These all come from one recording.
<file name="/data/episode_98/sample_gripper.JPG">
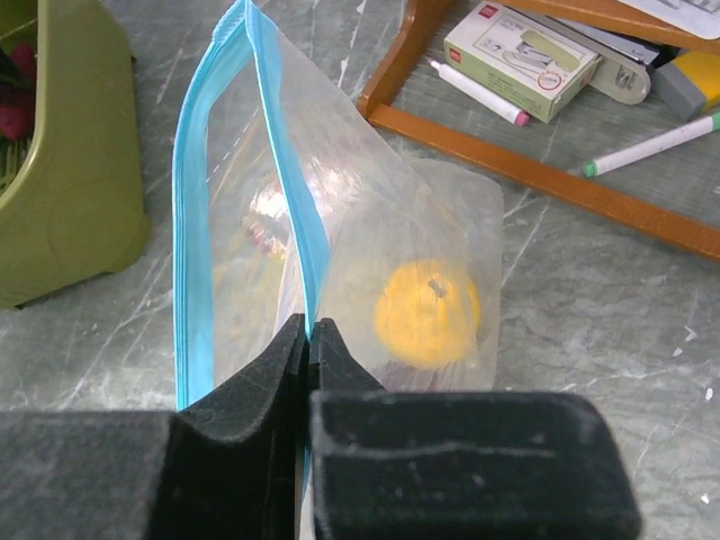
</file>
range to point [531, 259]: 40.1 cm
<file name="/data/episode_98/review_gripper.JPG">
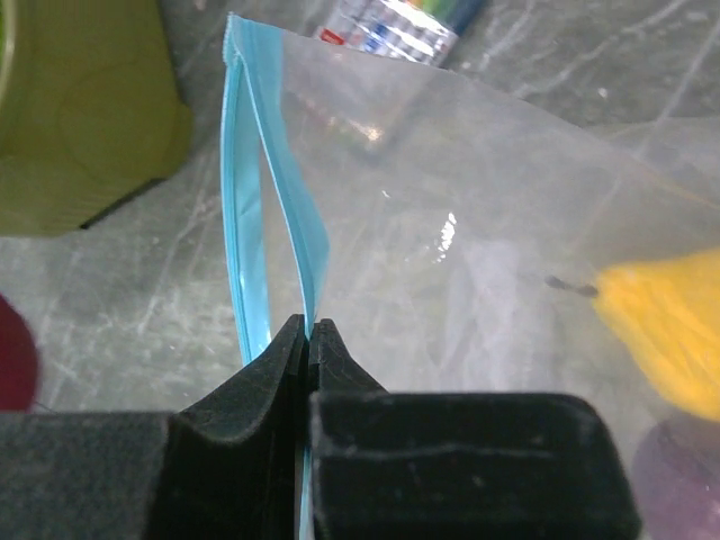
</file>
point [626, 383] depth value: 27.3 cm
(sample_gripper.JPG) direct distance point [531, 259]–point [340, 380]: 33.8 cm
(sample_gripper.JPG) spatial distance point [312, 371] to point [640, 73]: 38.8 cm
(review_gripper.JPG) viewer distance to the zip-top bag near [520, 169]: 30.3 cm
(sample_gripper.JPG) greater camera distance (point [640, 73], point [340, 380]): point [640, 73]
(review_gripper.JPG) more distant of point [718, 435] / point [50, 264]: point [50, 264]
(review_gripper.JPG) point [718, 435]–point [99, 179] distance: 44.5 cm
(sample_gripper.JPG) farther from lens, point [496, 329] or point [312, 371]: point [496, 329]
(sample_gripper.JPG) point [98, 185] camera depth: 41.5 cm
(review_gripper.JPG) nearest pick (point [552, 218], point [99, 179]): point [552, 218]
